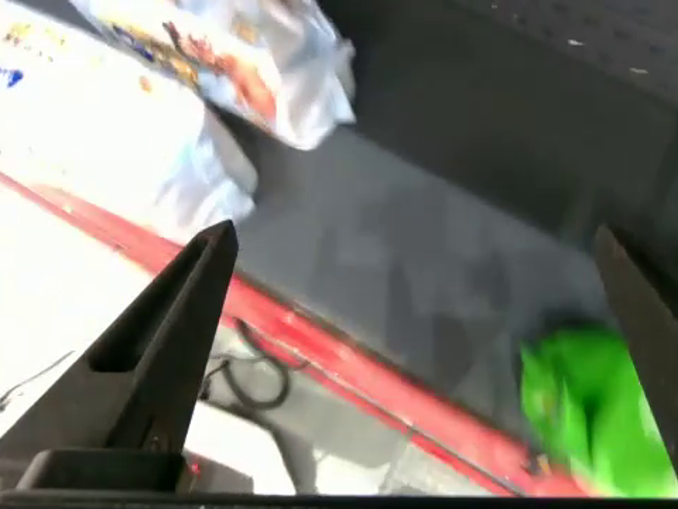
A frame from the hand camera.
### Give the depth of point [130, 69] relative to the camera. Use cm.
28.4

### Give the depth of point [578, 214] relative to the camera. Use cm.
32.1

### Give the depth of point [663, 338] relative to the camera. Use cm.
8.7

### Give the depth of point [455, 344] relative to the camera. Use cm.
29.8

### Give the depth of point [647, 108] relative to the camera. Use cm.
34.5

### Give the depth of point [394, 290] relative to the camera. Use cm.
31.3

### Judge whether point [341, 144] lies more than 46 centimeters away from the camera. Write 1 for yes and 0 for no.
0

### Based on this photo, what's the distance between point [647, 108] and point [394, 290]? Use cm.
25.7

